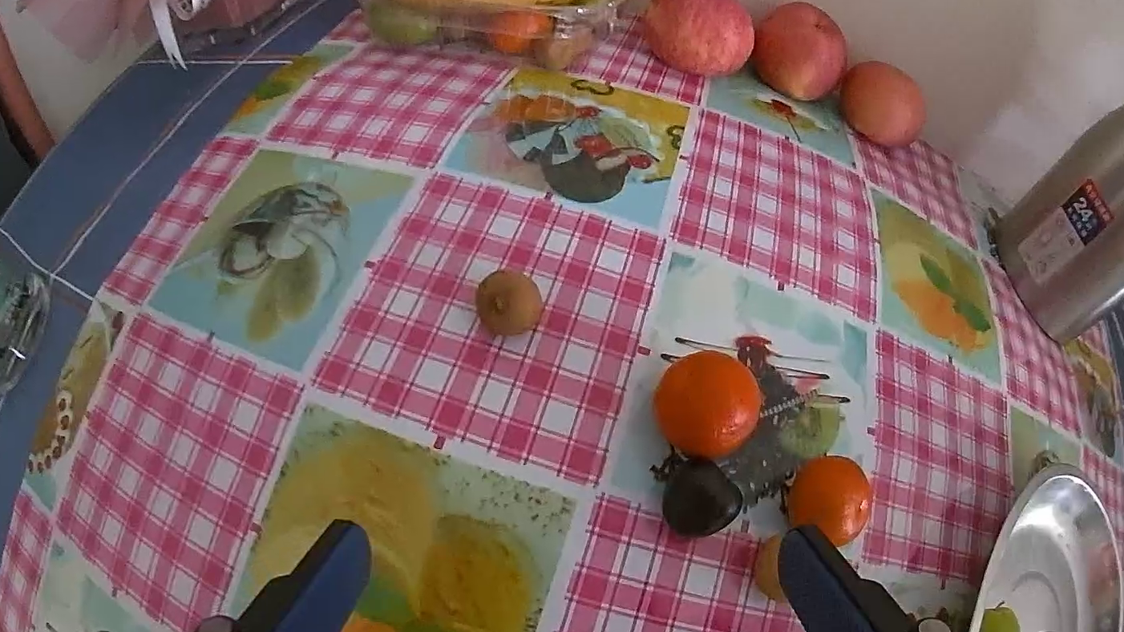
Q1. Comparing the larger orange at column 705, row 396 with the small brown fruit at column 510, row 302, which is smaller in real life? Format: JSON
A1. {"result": "small brown fruit"}

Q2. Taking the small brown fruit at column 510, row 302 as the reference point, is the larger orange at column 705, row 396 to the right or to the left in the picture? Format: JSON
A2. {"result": "right"}

